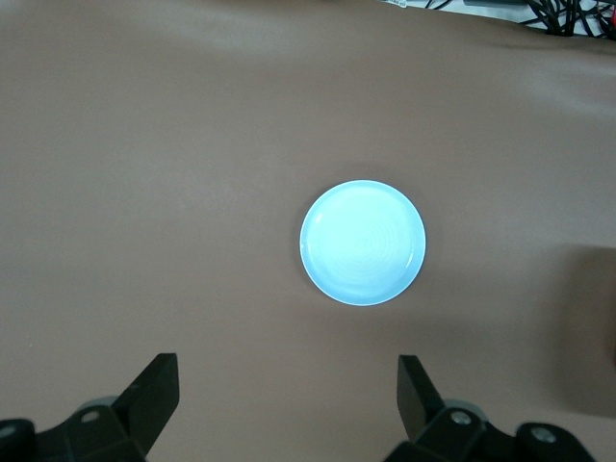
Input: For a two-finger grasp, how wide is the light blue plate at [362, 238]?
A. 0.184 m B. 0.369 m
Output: A.
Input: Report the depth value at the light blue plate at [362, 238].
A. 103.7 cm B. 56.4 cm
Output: B.
